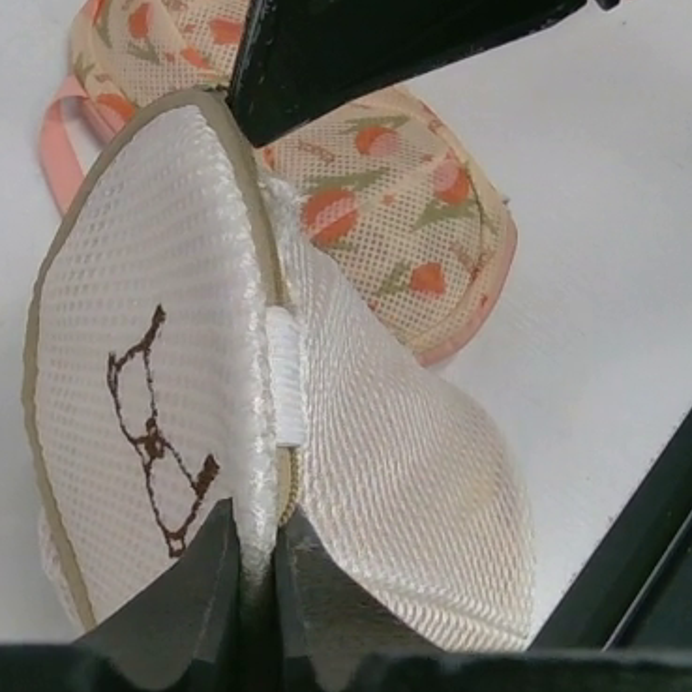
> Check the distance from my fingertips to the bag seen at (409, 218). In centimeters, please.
About 26.0 cm from the bag seen at (409, 218).
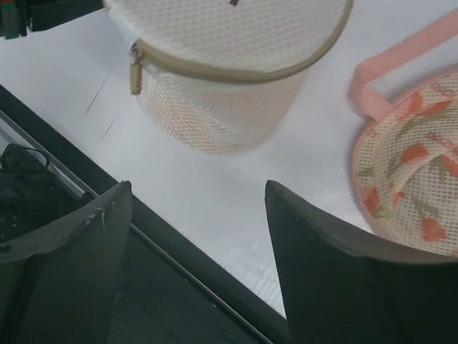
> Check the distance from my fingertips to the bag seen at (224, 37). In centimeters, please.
About 7.9 cm from the bag seen at (224, 37).
